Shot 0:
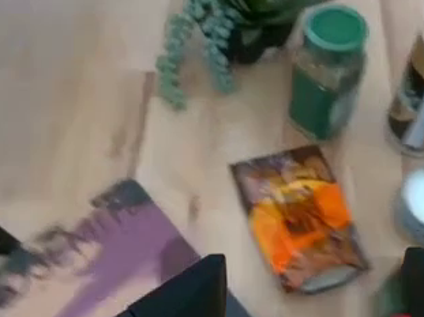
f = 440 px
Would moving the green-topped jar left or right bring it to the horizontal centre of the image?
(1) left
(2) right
1
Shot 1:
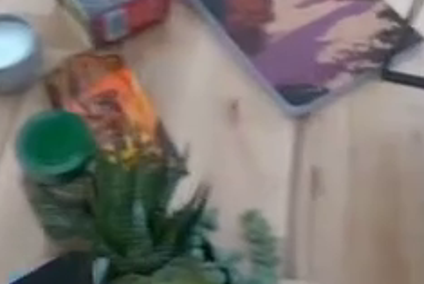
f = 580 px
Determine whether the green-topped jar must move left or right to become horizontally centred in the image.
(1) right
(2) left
1
